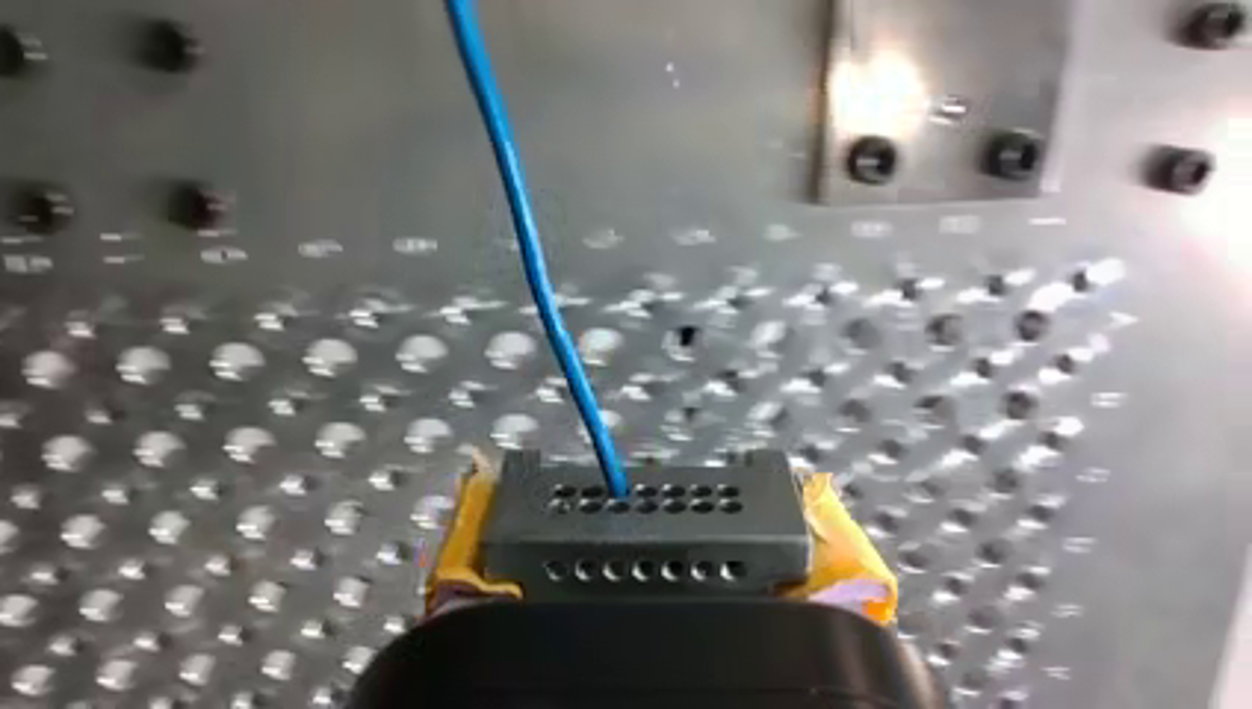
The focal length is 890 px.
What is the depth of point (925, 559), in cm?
22.8
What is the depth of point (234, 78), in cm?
17.7
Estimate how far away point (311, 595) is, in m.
0.217
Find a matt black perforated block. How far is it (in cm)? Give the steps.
Pixel: (707, 533)
Edges: (488, 524), (804, 524)
Size in the image = 804 - 488 = 316 px
Physical size: about 3.9 cm
Depth = focal length * physical size / size in the image = 890 * 3.9 / 316 = 11.0 cm
